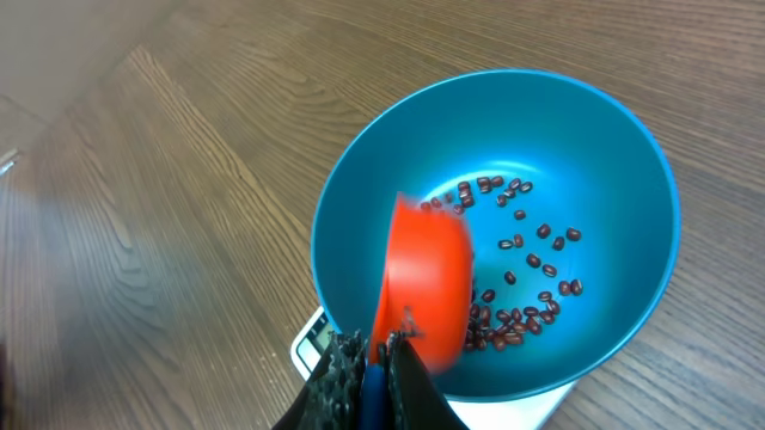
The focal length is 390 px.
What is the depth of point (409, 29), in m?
0.428
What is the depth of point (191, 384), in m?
0.329
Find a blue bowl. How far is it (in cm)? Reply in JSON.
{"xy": [524, 124], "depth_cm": 22.7}
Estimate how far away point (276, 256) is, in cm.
35.4
